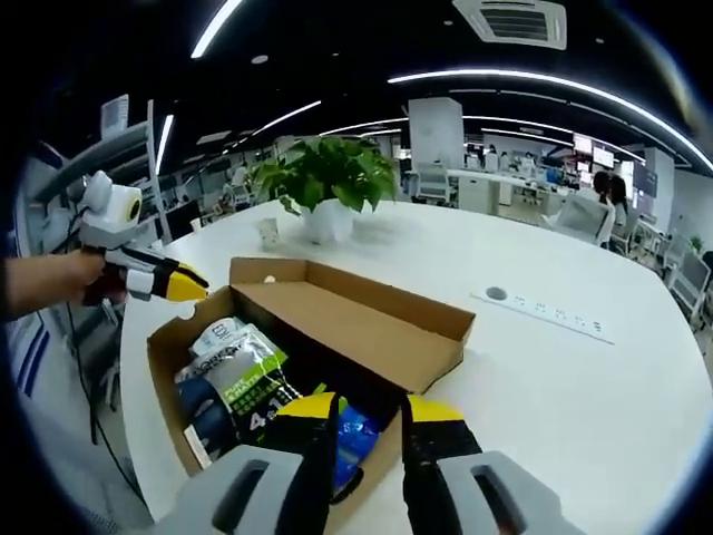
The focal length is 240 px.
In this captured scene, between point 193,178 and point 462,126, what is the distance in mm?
6934

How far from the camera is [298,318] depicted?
0.757ft

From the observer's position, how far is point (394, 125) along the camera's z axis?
500.3 centimetres

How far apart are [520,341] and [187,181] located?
7.045m

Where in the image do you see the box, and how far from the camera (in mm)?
[390, 334], 247 mm

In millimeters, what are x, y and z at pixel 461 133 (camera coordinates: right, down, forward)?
(2150, -3506, 4250)

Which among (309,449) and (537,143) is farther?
(537,143)

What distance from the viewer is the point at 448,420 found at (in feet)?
0.264

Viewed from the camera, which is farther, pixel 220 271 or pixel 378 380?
pixel 220 271

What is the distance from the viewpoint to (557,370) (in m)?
0.217

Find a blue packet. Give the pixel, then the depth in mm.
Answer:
[357,433], 155 mm

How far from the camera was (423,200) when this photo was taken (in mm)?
3140

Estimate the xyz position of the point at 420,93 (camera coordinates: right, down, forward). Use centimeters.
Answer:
(116.5, -427.8, 381.4)

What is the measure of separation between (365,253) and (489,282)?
291 millimetres

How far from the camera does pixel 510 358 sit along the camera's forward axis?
253 millimetres

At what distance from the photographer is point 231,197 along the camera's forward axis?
14.763 feet

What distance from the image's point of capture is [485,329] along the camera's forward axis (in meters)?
0.306

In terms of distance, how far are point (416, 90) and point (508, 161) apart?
270.8cm

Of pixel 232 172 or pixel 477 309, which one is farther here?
pixel 232 172
